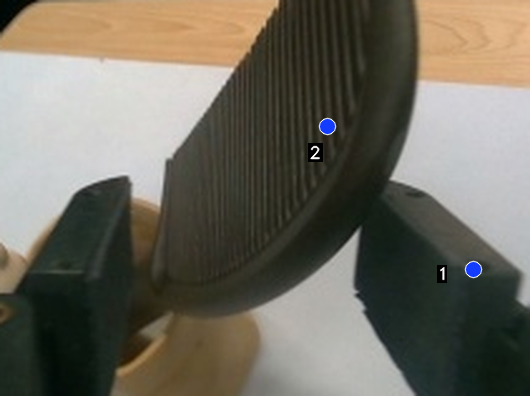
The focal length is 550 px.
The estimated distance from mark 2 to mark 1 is 28 mm.
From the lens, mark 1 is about 74 mm away.
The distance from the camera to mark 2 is 65 mm.
